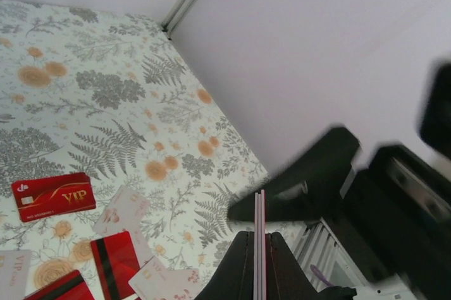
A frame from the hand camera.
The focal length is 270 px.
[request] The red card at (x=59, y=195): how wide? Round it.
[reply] about 5 cm
